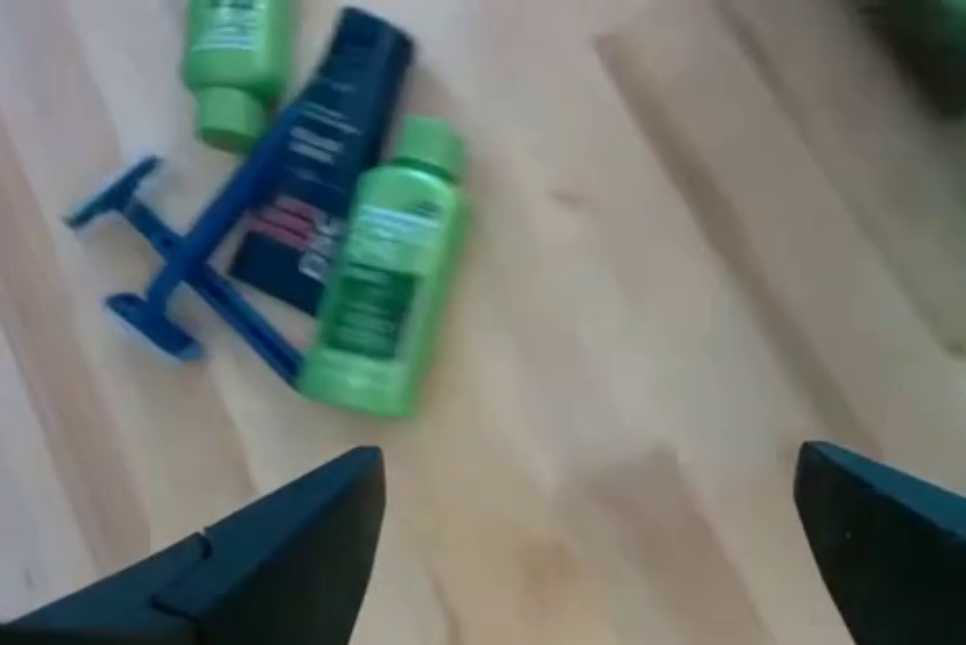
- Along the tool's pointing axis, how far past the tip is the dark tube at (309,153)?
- Approx. 15.1 cm.
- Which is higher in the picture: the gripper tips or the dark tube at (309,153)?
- The dark tube at (309,153).
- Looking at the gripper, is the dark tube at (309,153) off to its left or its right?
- Left.
